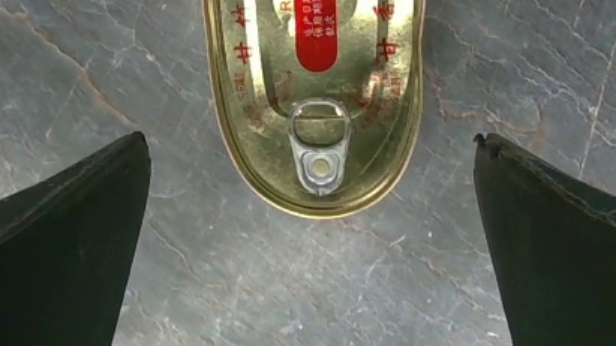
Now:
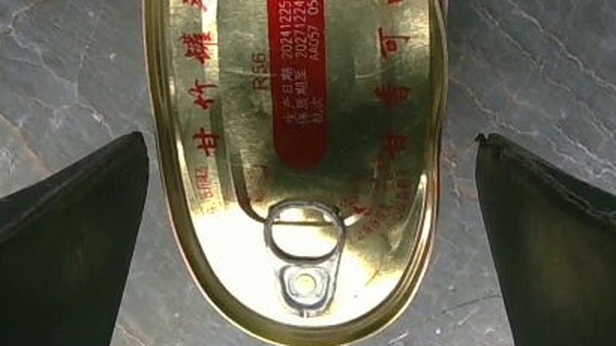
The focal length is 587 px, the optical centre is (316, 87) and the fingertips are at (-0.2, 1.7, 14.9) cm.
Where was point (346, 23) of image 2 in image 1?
out of view
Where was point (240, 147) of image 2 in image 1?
[270, 56]
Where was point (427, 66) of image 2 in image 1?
out of view
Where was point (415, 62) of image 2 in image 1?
out of view
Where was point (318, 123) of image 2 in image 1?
[330, 35]
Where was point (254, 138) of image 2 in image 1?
[281, 49]
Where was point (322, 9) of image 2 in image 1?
out of view
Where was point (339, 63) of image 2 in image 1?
out of view
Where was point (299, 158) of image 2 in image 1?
[315, 63]
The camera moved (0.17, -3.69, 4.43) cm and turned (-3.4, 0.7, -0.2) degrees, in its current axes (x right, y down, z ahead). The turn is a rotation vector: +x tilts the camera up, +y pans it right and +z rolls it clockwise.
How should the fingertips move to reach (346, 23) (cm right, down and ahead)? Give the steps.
Match in image 1: out of view, so can't triangulate
Depth by eye ~ 13.9 cm
Right of the camera = (x - centre x) * depth / focal length = (346 - 316) * 13.9 / 587 = 0.7 cm
Down from the camera = (y - centre y) * depth / focal length = (23 - 87) * 13.9 / 587 = -1.5 cm
Offset = (right, down, depth) - fingertips = (0.7, -1.5, 13.9) - (-0.2, 1.7, 14.9) = (0.9, -3.2, -1.0) cm
Is that point where the fingertips would close? no
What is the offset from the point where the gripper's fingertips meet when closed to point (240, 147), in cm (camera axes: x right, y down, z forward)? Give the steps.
Match in image 1: (270, 56)
Lens distortion: small
With the camera's turn undone = (270, 56) rotated by (3.4, -0.7, 0.2) degrees = (263, 21)
Shift in y = 21 - 147 = -126 px
Pixels from centre = 21 - 87 = -66 px
Depth = (focal length * move down - pixels from centre * move ahead) / shift = (587 * (-3.69) - (-66) * 4.43) / (-126) = (-2166.03 - (-292.38)) / (-126) = -1873.65 / (-126) = 14.9 cm
Right of the camera = (x - centre x) * depth / focal length = (240 - 316) * 14.9 / 587 = -1.9 cm
Down from the camera = (y - centre y) * depth / focal length = (147 - 87) * 14.9 / 587 = 1.5 cm
Offset = (right, down, depth) - fingertips = (-1.9, 1.5, 14.9) - (-0.2, 1.7, 14.9) = (-1.7, -0.2, 0.0) cm
Is that point where the fingertips would close? yes
